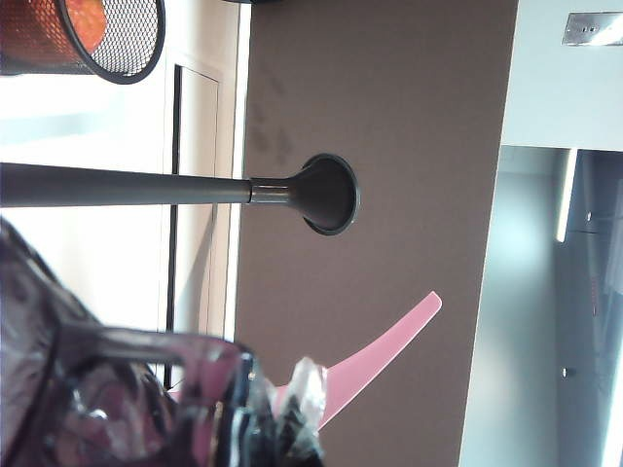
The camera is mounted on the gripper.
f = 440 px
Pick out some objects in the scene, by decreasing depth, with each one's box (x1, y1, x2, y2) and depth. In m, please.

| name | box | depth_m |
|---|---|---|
| pink plastic handle | [319, 292, 442, 428] | 0.395 |
| black mesh cup | [0, 0, 165, 84] | 0.296 |
| orange ball | [0, 0, 106, 65] | 0.249 |

